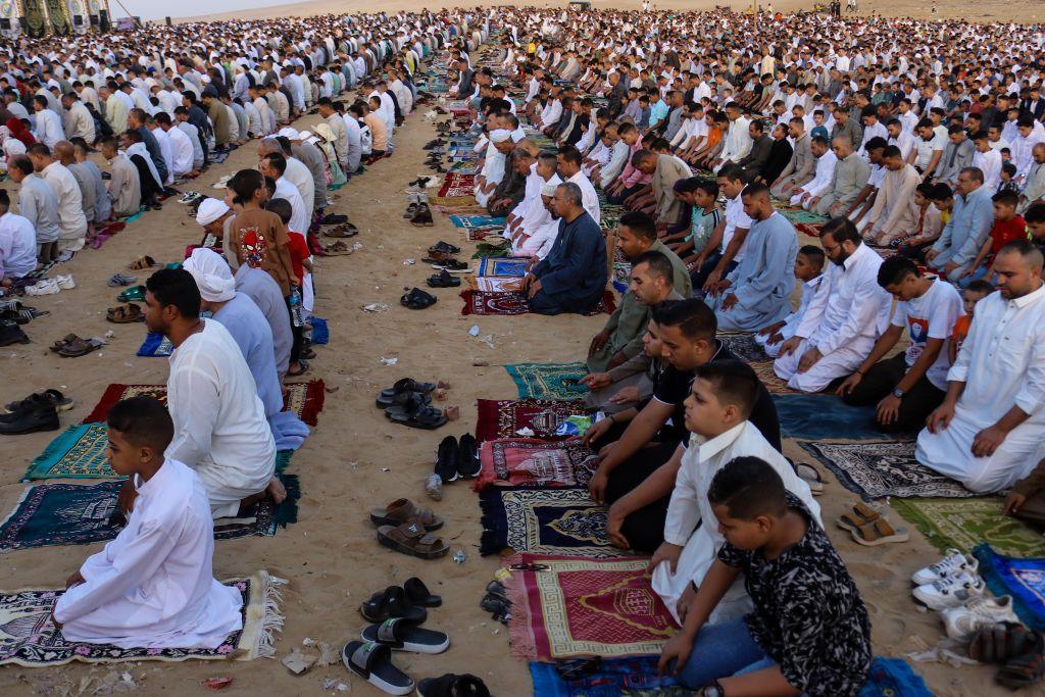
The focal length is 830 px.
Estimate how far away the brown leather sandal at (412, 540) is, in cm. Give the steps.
Edge pixels: (376, 529), (449, 548)
Physical size parallel to the image plane ≈ 37.7 cm
Size in the image = √((449 - 376)² + (548 - 529)²) = 75 px
Depth = focal length · physical size / size in the image = 830 · 37.7 / 75 = 417.2 cm
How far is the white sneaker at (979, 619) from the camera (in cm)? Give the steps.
Edge pixels: (944, 628), (1012, 604)
Physical size parallel to the image plane ≈ 30.3 cm
Size in the image = √((1012 - 944)² + (628 - 604)²) = 72 px
Depth = focal length · physical size / size in the image = 830 · 30.3 / 72 = 349.3 cm
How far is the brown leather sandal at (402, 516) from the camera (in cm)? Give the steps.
Edge pixels: (369, 514), (443, 521)
Physical size parallel to the image plane ≈ 38.8 cm
Size in the image = √((443 - 369)² + (521 - 514)²) = 74 px
Depth = focal length · physical size / size in the image = 830 · 38.8 / 74 = 435.2 cm
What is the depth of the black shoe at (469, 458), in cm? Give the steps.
Edge pixels: (468, 433), (468, 479)
Physical size parallel to the image plane ≈ 27.2 cm
Size in the image = 479 - 433 = 46 px
Depth = focal length · physical size / size in the image = 830 · 27.2 / 46 = 490.8 cm
